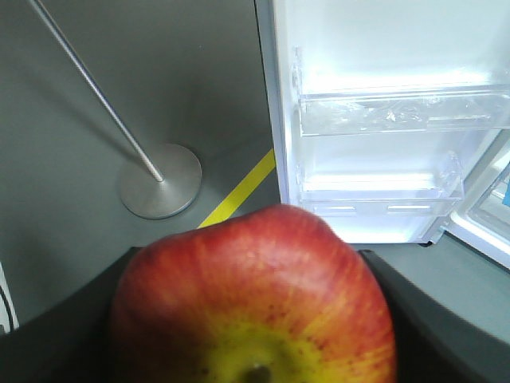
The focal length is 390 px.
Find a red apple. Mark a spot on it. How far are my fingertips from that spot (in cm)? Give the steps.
Where the fingertips would meet: pixel (255, 275), depth ~ 12.0 cm
Red apple: pixel (256, 294), depth ~ 8.1 cm
Ahead = object depth - fingertip depth = 8.1 - 12.0 = -3.9 cm
Right of the fingertips ~ 0.0 cm
Down from the fingertips ~ -0.6 cm
Distance = sqrt(ahead**2 + right**2 + down**2) = sqrt((-3.9)**2 + 0.0**2 + (-0.6)**2) = 3.9 cm
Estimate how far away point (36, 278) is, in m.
1.180
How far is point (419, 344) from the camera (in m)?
0.079
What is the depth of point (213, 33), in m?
1.644
